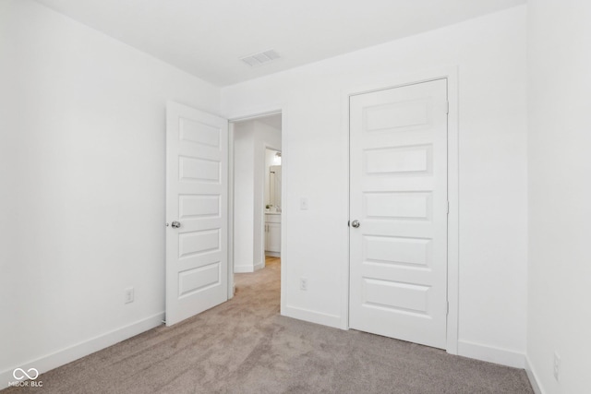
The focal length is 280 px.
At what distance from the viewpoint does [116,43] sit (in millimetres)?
2400

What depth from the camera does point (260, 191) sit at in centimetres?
496

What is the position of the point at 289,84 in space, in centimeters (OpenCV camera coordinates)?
(-6, -116, 292)

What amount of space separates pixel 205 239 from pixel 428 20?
279 cm

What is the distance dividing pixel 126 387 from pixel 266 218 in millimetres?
4312

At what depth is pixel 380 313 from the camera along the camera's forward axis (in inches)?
96.1

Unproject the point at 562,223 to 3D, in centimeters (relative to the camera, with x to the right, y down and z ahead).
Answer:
(125, 13, 133)

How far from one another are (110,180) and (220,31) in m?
1.51

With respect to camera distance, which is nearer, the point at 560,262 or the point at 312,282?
the point at 560,262

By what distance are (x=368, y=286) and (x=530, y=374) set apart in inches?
45.1

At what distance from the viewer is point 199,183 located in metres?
2.95

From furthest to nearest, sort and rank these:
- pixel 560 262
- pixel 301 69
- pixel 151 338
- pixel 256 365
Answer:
1. pixel 301 69
2. pixel 151 338
3. pixel 256 365
4. pixel 560 262

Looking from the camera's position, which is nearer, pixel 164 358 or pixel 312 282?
pixel 164 358

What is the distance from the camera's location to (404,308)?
2346 mm

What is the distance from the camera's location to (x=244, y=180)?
4.80 meters

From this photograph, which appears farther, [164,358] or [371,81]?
[371,81]

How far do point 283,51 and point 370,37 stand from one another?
768mm

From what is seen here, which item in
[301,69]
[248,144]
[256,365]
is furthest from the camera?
[248,144]

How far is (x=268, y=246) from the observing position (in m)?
6.07

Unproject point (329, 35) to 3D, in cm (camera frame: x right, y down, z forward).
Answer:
(28, -133, 234)

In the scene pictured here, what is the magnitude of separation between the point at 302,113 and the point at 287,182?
27.8 inches

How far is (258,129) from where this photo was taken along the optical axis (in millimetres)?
4852

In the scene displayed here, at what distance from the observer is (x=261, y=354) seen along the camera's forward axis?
2141 millimetres
